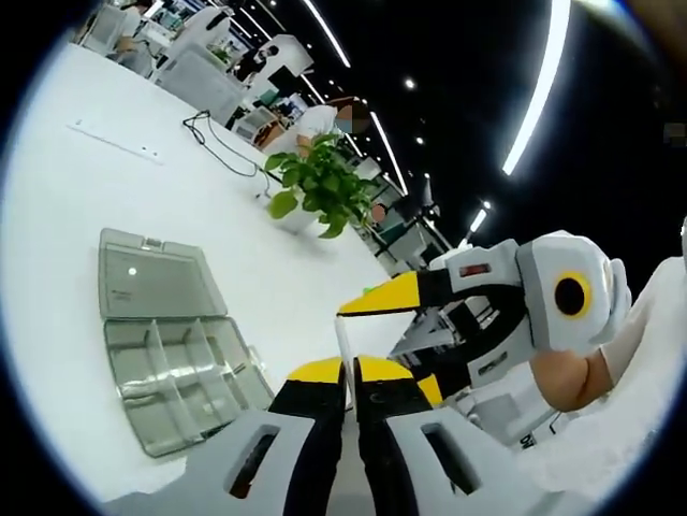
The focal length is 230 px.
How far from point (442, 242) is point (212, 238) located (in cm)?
566.2

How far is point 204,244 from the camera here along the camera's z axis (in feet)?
1.099

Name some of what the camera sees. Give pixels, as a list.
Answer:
- box (150, 282)
- divider (345, 347)

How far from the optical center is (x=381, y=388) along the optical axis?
73mm

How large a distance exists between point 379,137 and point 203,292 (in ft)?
18.312

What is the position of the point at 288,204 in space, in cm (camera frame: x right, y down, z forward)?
(-16.9, -14.6, 61.1)

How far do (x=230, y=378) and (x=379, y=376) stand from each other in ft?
0.745

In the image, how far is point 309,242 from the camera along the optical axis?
2.644 ft

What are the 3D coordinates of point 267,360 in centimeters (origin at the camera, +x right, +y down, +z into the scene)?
(-11.8, 15.2, 29.3)

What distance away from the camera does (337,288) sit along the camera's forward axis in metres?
0.719

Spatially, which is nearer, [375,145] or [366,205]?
[366,205]

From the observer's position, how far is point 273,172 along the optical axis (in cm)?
101.9

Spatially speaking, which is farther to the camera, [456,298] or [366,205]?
[366,205]

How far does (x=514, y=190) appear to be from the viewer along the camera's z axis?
284.0 centimetres

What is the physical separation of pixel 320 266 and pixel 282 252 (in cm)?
18.0

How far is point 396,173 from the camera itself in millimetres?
5428

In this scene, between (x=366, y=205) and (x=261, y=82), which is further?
(x=261, y=82)

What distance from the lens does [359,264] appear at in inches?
47.52
